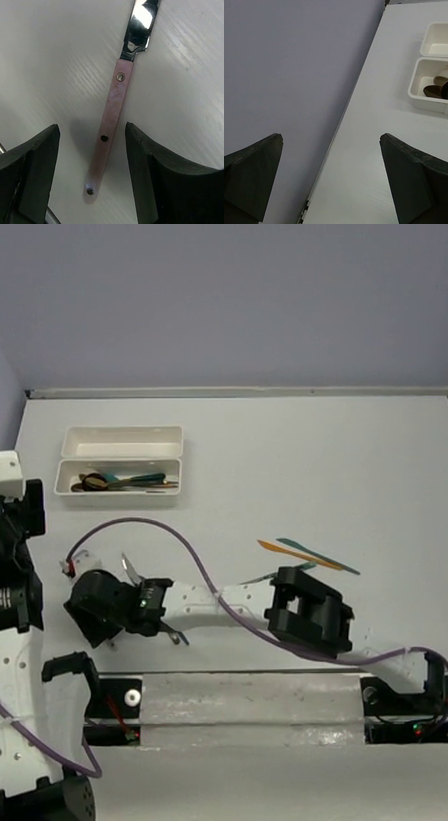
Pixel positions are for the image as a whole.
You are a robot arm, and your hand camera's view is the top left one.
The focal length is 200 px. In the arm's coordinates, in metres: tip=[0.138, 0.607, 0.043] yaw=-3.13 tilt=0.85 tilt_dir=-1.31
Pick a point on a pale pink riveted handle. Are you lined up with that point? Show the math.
Pale pink riveted handle: at (113, 97)
Spot straight below the gripper: (95, 126)
Gap right in the picture ≈ 0.015 m
Gap up in the picture ≈ 0.022 m
Picture right, in the arm's axes = (cos(yaw), sin(yaw)) = (cos(-3.13), sin(-3.13)) = (-1.000, -0.012)
Picture up, in the arm's axes = (-sin(yaw), cos(yaw)) = (0.012, -1.000)
Move = gap right * picture right + gap up * picture up = 0.015 * (-1.000, -0.012) + 0.022 * (0.012, -1.000) = (-0.015, -0.022) m
Target = tip + move = (0.138, 0.607) + (-0.015, -0.022) = (0.123, 0.585) m
Length of the move = sqrt((-0.015)^2 + (-0.022)^2) = 0.027 m
Lined up (within 0.02 m)? 0.027 >= 0.02, so no
